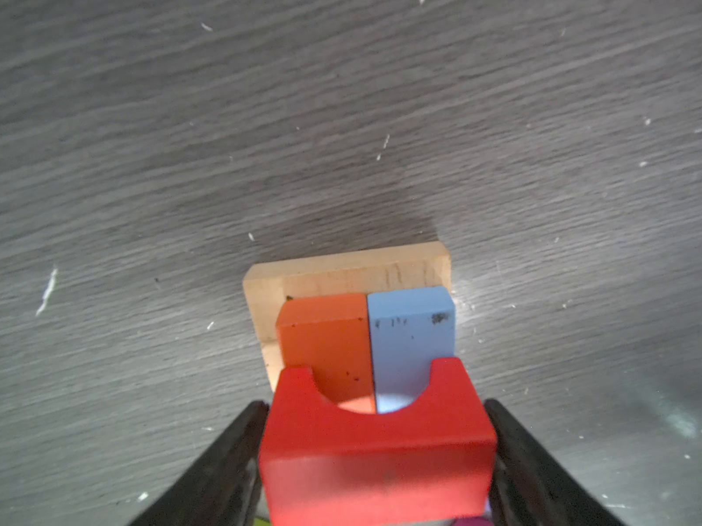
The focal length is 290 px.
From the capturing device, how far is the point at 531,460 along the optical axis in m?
0.068

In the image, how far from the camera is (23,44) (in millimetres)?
93

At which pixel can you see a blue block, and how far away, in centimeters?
[411,327], 9.7 centimeters

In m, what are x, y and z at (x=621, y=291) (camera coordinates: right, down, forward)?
(0.122, 0.012, 0.125)

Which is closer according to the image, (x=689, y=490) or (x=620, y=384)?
(x=620, y=384)

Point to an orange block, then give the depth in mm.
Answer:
[327,337], 97 mm

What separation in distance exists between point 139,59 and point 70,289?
0.087m

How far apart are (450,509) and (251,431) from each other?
0.059 metres

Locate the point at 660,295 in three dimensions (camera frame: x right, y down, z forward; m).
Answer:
(0.142, 0.014, 0.126)

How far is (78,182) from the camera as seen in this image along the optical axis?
4.26 inches

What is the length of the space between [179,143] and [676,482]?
0.317 m

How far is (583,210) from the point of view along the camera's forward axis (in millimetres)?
112

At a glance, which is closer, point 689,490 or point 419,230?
point 419,230

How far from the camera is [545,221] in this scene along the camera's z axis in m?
0.113

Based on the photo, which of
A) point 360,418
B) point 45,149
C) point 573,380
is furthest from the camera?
point 573,380

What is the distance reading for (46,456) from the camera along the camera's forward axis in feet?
0.516

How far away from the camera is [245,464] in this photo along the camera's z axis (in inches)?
3.35

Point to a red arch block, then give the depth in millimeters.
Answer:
[377, 447], 75 millimeters

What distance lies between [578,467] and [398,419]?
6.51 inches

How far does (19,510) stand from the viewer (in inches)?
6.76
